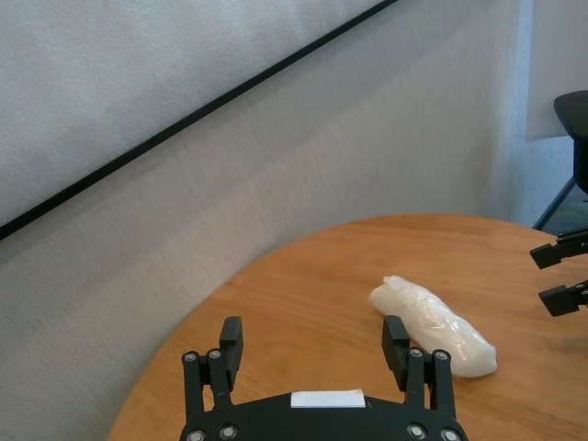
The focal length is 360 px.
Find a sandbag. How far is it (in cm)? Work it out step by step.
Location: (432, 327)
Edges: (382, 282), (490, 373)
Size in the image = √((490 - 382)² + (373 - 282)²) = 141 px
Actual size ≈ 13.2 cm
Depth = focal length × actual size / size in the image = 360 × 13.2 / 141 = 33.7 cm
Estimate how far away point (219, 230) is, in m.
0.547
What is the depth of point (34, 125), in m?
0.363
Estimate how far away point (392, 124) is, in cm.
72.6
